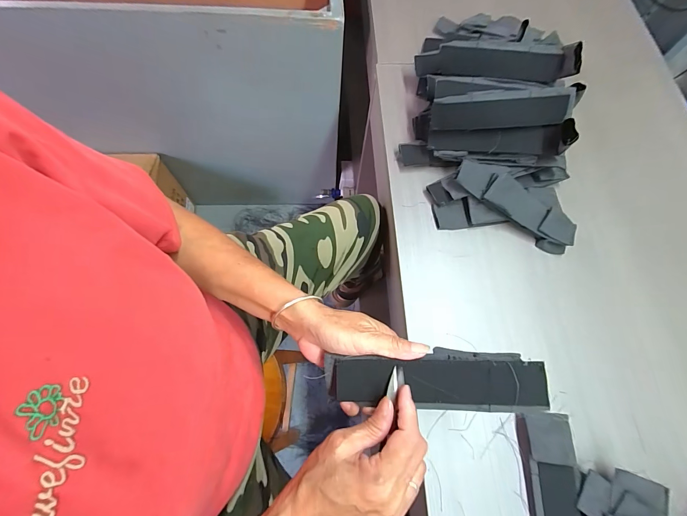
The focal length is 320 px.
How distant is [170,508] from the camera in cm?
21.9

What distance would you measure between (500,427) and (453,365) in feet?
0.610

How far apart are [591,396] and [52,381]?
1.797 feet

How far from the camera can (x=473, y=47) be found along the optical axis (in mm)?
482

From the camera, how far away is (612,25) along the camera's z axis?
62.7 centimetres

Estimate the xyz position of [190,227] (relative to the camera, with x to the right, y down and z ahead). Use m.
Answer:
(-0.159, -0.032, 0.328)

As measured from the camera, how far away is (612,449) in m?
0.380

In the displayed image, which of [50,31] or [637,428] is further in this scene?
[50,31]

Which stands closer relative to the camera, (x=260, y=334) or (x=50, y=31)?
(x=260, y=334)

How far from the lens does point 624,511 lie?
0.334 meters

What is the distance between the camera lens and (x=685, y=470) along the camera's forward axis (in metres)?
0.376

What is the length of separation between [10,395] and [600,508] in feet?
1.701

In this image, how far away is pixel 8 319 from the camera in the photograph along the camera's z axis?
0.151 metres

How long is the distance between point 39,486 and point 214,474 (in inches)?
6.06

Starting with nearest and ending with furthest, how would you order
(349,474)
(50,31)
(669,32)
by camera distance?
(349,474) → (50,31) → (669,32)

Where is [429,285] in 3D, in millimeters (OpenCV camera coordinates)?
(128, 41, 471)

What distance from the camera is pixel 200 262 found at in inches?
12.68

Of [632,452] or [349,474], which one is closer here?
[349,474]

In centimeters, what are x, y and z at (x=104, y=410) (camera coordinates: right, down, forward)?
(-14.1, 9.0, 18.6)

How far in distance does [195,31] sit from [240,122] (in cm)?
28.4

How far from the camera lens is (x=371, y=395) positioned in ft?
0.940

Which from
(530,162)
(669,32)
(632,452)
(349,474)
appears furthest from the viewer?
(669,32)

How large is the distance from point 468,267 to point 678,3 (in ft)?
6.202
